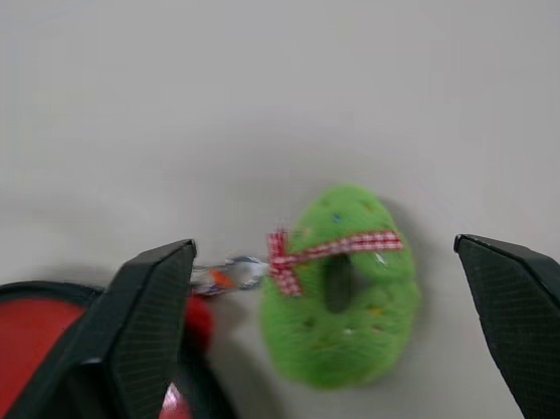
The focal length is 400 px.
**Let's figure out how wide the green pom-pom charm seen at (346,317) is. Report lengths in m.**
About 0.059 m across.

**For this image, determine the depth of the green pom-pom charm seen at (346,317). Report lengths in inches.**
Maybe 5.5 in.

